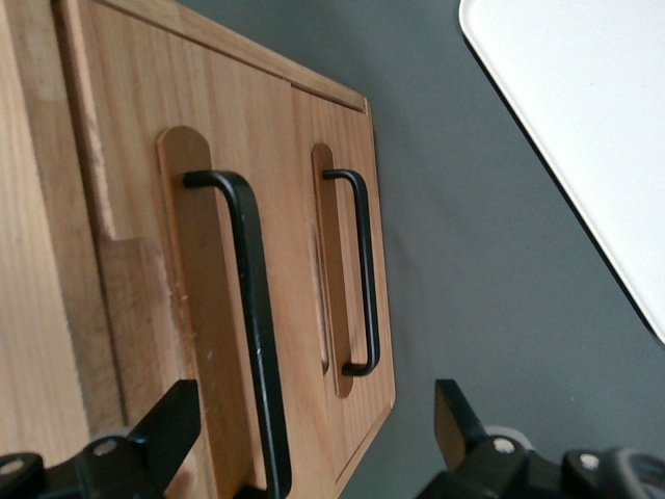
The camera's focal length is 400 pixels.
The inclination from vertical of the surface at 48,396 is 85 degrees.
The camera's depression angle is 61 degrees.
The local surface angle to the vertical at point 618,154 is 89 degrees.
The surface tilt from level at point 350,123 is 90 degrees.
